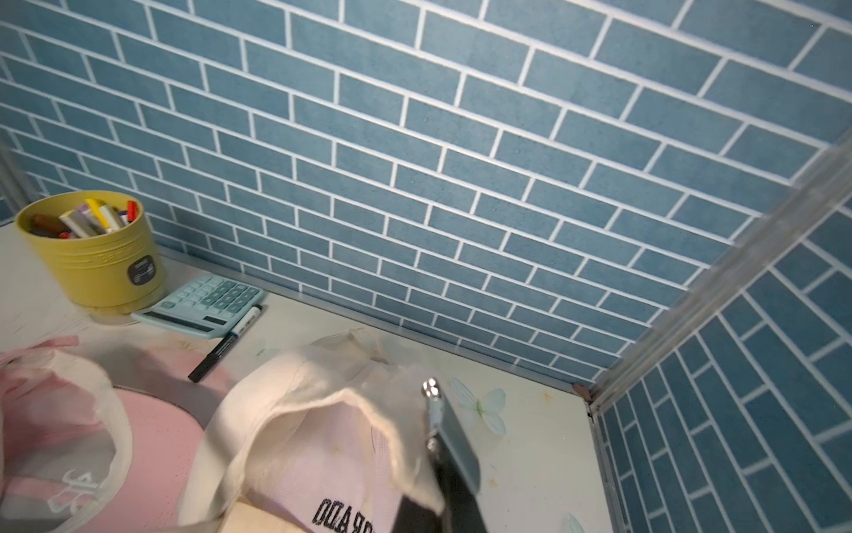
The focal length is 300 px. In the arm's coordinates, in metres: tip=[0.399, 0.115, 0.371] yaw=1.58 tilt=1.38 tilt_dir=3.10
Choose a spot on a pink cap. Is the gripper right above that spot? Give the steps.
Pink cap: at (151, 438)
Spot straight below the gripper: below the image
Gap right in the image ≈ -0.257 m
Gap up in the image ≈ 0.121 m
Image right, in the arm's axes = (cos(yaw), sin(yaw)) = (cos(1.58), sin(1.58)) = (-0.009, 1.000)
Image up, in the arm's axes = (-sin(yaw), cos(yaw)) = (-1.000, -0.009)
Move = gap right * image right + gap up * image up = -0.257 * (-0.009, 1.000) + 0.121 * (-1.000, -0.009) = (-0.119, -0.258) m
New position = tip + move = (0.399, 0.115) + (-0.119, -0.258) = (0.280, -0.143) m
Length of the move = sqrt((-0.119)^2 + (-0.258)^2) = 0.284 m
Lined up (within 0.02 m)? 0.284 >= 0.02, so no
